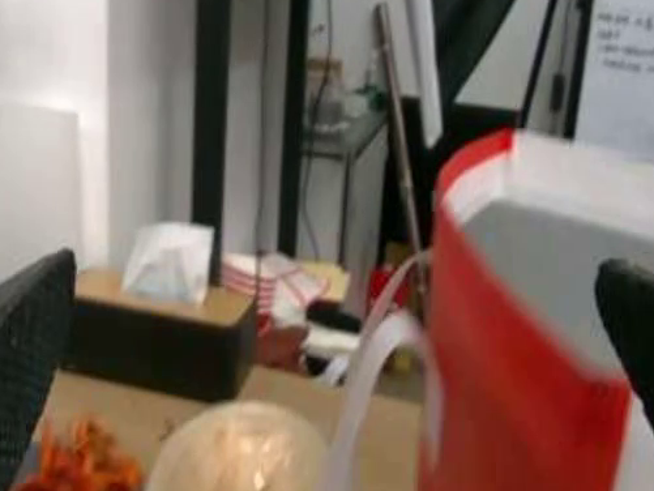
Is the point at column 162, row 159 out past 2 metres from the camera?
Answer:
No
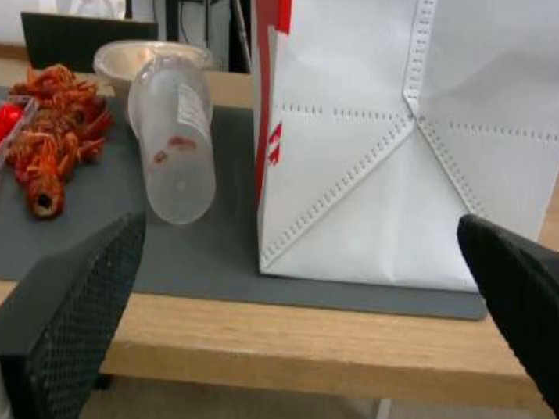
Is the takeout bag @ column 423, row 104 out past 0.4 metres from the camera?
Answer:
No
